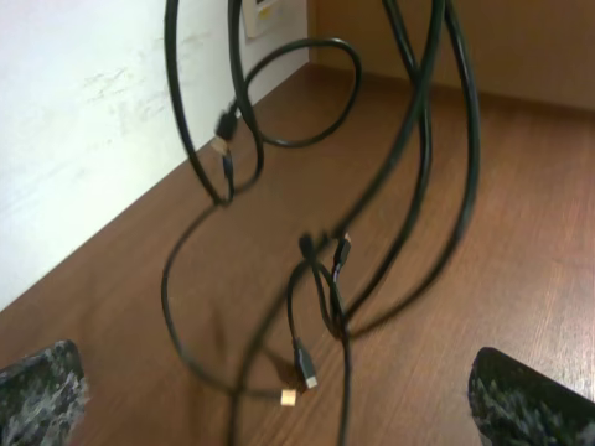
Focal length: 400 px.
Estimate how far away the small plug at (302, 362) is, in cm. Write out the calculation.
Actual size ≈ 5.6 cm
Endpoints: (294, 339), (312, 387)
Apparent size = √((312 − 294)² + (387 − 339)²) = 51 px
Depth = focal length × actual size ÷ apparent size = 400 × 5.6 ÷ 51 = 43.9 cm
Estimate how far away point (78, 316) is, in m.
0.514
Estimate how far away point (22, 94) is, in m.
0.471
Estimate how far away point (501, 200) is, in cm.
60.1
